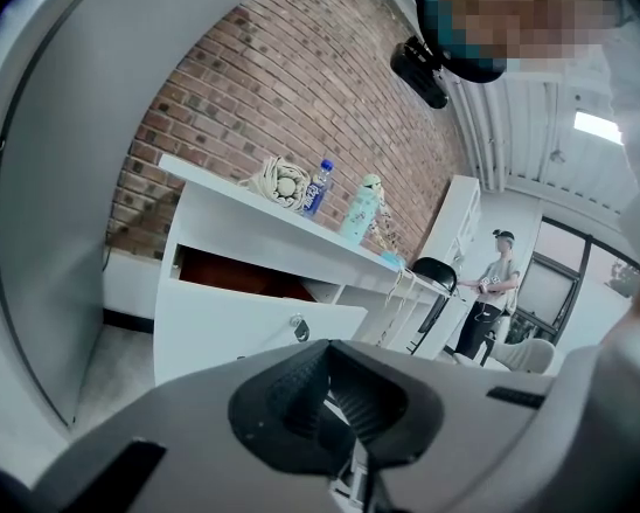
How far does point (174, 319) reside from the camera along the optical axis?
0.204 meters

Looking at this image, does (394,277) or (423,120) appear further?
(423,120)

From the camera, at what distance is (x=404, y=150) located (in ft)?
3.490

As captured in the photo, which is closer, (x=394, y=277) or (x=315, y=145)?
(x=394, y=277)

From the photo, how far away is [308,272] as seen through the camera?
12.27 inches

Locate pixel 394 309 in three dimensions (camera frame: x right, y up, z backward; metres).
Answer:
(0.339, -0.241, -0.753)

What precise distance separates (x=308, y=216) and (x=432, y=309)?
53.99 inches

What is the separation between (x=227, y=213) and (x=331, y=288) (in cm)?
26.0

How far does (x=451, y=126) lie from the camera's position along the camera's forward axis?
50.51 inches

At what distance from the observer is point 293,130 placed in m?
0.669

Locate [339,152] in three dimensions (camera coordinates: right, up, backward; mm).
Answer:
(98, 535, -826)

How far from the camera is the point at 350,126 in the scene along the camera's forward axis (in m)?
0.795

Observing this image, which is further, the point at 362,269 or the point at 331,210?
the point at 331,210

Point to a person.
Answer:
(489, 290)

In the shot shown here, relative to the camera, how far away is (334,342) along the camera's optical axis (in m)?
0.103

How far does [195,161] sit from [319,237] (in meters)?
0.607

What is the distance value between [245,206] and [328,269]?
0.624 ft

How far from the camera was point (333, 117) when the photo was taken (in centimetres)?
73.0
